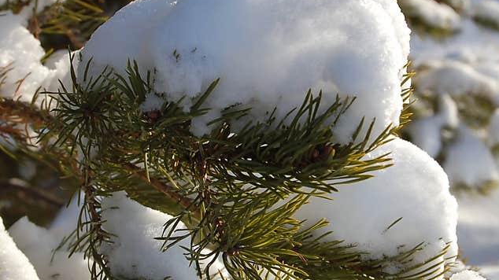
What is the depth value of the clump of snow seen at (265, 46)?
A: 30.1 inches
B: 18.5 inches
A
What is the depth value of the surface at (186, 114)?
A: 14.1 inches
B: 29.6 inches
B
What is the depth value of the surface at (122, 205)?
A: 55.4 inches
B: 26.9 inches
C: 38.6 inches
C
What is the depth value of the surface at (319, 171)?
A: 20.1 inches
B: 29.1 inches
B
